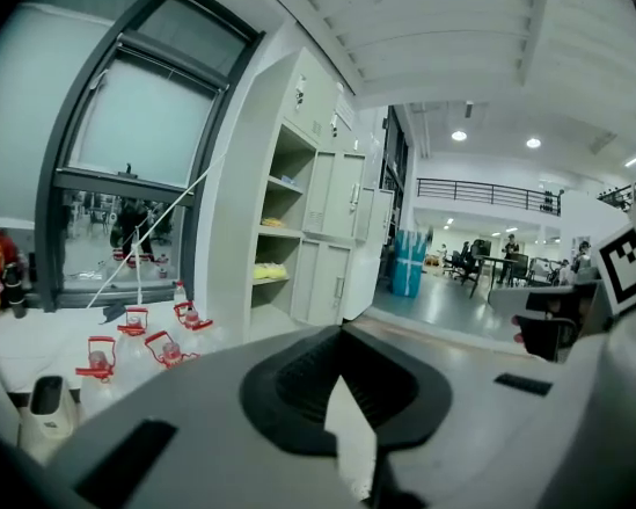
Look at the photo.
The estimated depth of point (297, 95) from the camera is 23 inches.
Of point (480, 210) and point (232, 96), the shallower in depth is point (232, 96).
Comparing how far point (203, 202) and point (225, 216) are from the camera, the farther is point (203, 202).
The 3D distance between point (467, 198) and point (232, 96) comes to 295 inches.
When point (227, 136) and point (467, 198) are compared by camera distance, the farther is point (467, 198).
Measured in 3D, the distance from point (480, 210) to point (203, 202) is 304 inches.
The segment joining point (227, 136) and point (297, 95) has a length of 20 inches.
